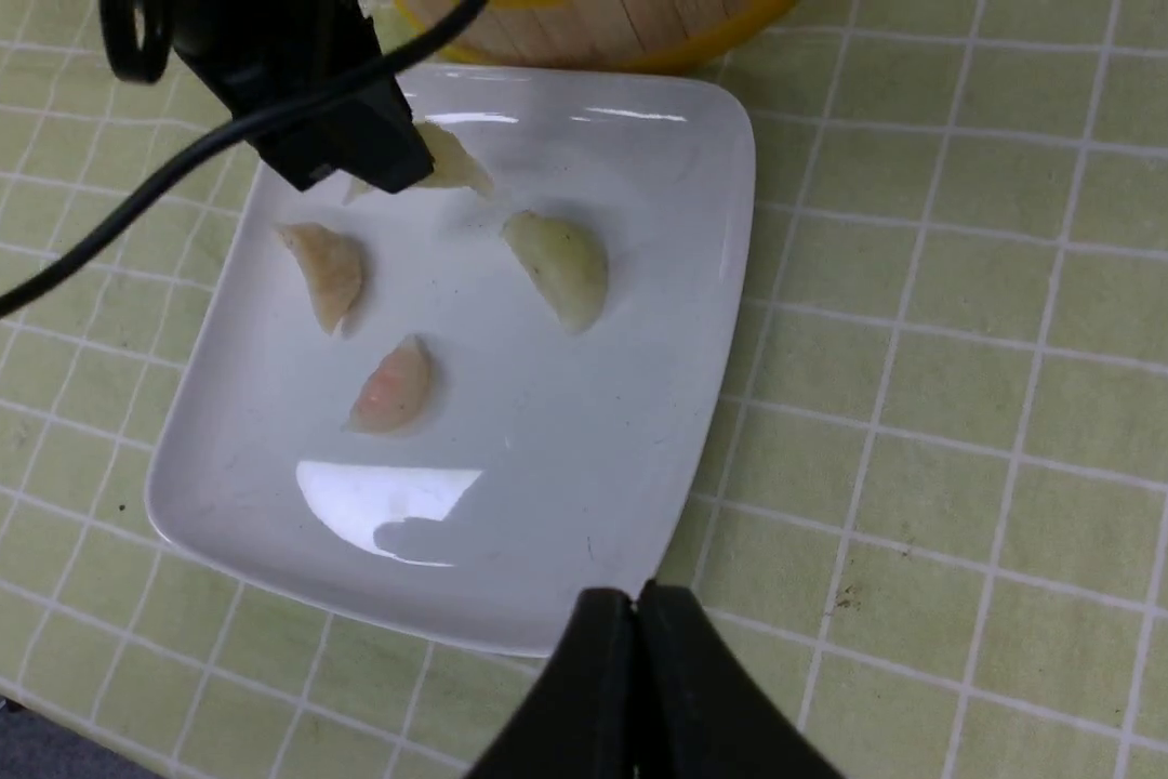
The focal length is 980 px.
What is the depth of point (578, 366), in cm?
38.9
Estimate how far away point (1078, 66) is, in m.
0.36
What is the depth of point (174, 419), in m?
0.42
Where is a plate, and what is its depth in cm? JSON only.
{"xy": [501, 510], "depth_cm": 38.2}
